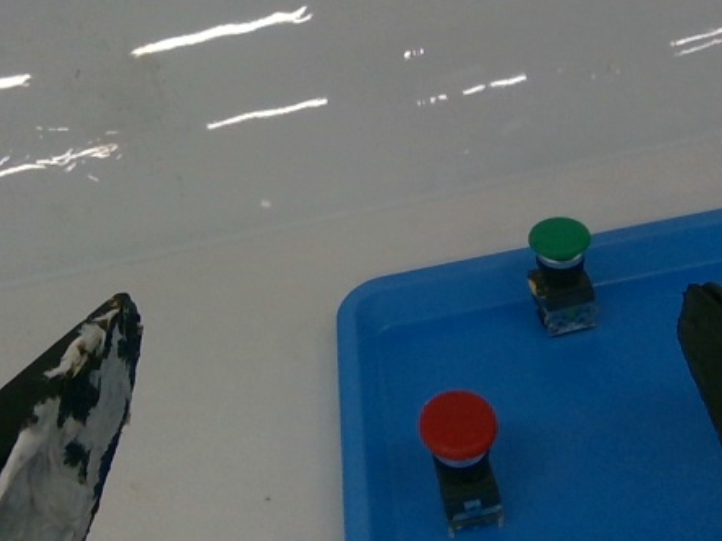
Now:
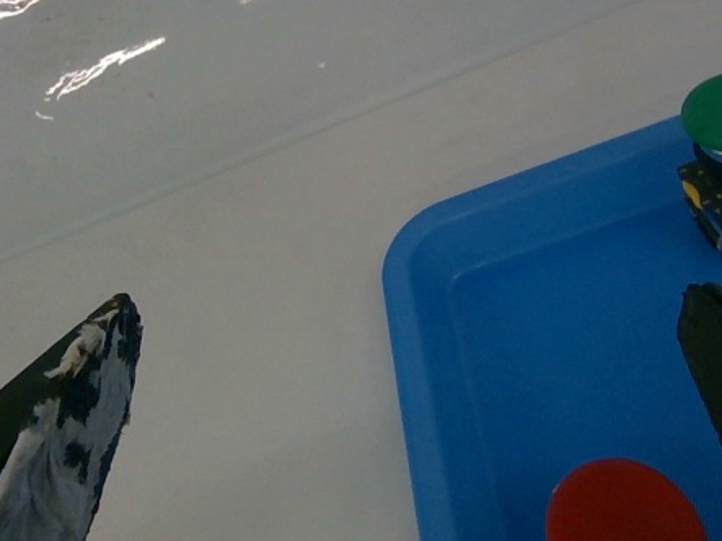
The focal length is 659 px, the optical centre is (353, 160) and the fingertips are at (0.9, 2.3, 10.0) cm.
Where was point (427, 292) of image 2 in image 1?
[366, 334]
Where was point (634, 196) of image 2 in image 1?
[501, 292]
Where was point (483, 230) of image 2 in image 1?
[406, 299]
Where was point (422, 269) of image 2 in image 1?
[364, 318]
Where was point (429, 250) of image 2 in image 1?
[370, 306]
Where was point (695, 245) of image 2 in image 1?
[533, 325]
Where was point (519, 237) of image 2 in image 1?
[428, 308]
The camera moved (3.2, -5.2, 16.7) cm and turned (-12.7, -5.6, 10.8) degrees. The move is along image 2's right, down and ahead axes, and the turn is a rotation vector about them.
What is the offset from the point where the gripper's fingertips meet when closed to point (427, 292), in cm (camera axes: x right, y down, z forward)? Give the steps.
Same point in image 1: (366, 334)
Lens distortion: small
Without the rotation = (366, 334) rotated by (12.7, 5.6, -10.8) degrees = (447, 174)
Shift in y = 174 - 292 = -118 px
Pixels from centre = 174 - 160 = 14 px
Depth = (focal length × move down - pixels from centre × move ahead) / shift = (659 × (-5.2) - 14 × 16.7) / (-118) = (-3426.8 - 233.8) / (-118) = -3660.6 / (-118) = 31.0 cm
Right of the camera = (x - centre x) × depth / focal length = (427 - 353) × 31.0 / 659 = 3.5 cm
Down from the camera = (y - centre y) × depth / focal length = (292 - 160) × 31.0 / 659 = 6.2 cm
Offset = (right, down, depth) - fingertips = (3.5, 6.2, 31.0) - (0.9, 2.3, 10.0) = (2.6, 3.9, 21.0) cm
Between the fingers? no
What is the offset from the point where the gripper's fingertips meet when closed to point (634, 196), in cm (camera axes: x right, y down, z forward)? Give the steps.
Same point in image 1: (501, 292)
Lens distortion: small
Without the rotation = (501, 292) rotated by (12.7, 5.6, -10.8) degrees = (576, 110)
Shift in y = 110 - 196 = -86 px
Pixels from centre = 110 - 160 = -50 px
Depth = (focal length × move down - pixels from centre × move ahead) / shift = (659 × (-5.2) - (-50) × 16.7) / (-86) = (-3426.8 - (-835)) / (-86) = -2591.8 / (-86) = 30.1 cm
Right of the camera = (x - centre x) × depth / focal length = (634 - 353) × 30.1 / 659 = 12.8 cm
Down from the camera = (y - centre y) × depth / focal length = (196 - 160) × 30.1 / 659 = 1.6 cm
Offset = (right, down, depth) - fingertips = (12.8, 1.6, 30.1) - (0.9, 2.3, 10.0) = (11.9, -0.7, 20.1) cm
Between the fingers? no
